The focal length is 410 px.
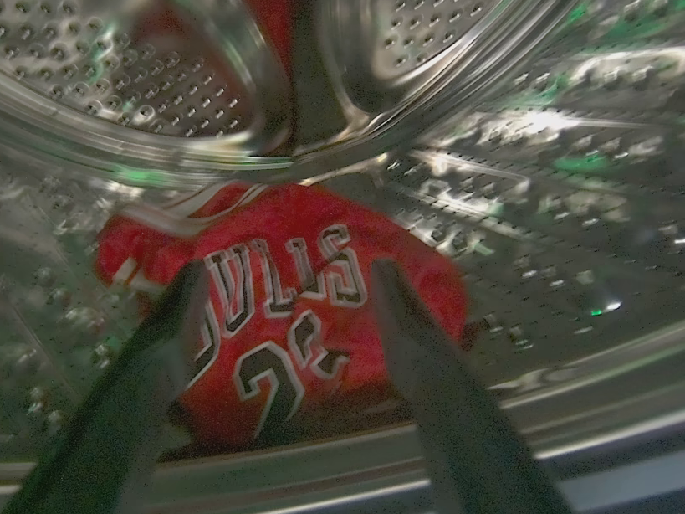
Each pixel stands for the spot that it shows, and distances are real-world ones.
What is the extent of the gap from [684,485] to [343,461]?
121mm

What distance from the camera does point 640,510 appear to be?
15.0 centimetres

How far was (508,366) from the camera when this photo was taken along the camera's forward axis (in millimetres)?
215

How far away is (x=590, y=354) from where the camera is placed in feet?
0.660

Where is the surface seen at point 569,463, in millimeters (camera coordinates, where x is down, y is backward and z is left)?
(79, -167, -87)

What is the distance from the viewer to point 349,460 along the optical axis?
181 mm

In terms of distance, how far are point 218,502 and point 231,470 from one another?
0.013m

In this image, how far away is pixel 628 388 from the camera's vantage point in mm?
176

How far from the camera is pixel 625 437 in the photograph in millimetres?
164

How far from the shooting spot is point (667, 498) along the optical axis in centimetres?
14.9

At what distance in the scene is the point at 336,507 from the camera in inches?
6.66

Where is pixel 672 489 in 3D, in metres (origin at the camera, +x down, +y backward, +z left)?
(0.080, -0.149, -0.113)
